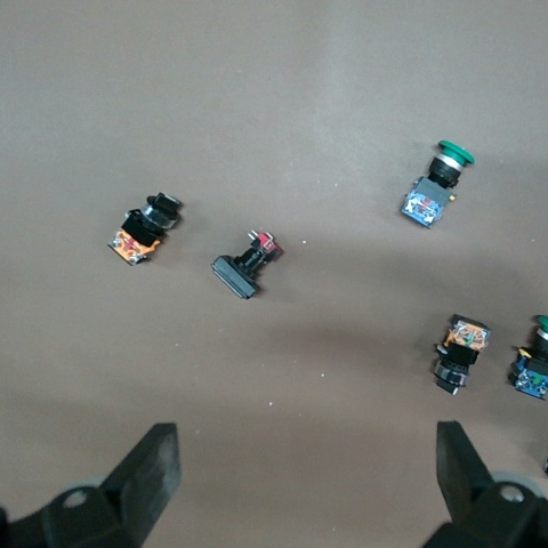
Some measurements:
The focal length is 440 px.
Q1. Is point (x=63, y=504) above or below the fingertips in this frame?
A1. below

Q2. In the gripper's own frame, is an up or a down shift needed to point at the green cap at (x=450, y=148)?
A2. up

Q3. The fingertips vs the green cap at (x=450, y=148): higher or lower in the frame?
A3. lower

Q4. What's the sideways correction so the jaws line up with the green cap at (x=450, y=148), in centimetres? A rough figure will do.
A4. right 12 cm

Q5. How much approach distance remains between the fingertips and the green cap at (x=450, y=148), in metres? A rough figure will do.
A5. 0.26 m

